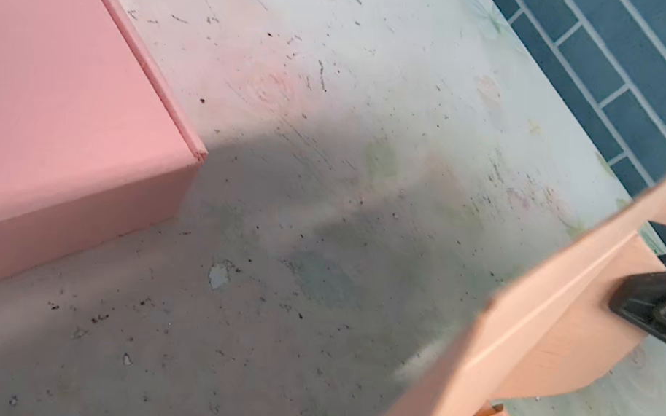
Depth to the spot at pixel (516, 17), please. In centimetres, please.
73.4cm
Tell me how far into the scene the spot at pixel (599, 71) sits, measured from the camera. In centimetres, please.
68.3cm
Distance of the spot at pixel (295, 136) from the lens? In centimetres, please.
32.4cm
Depth of the spot at pixel (248, 298) from the viewer? In centimetres, please.
24.2cm
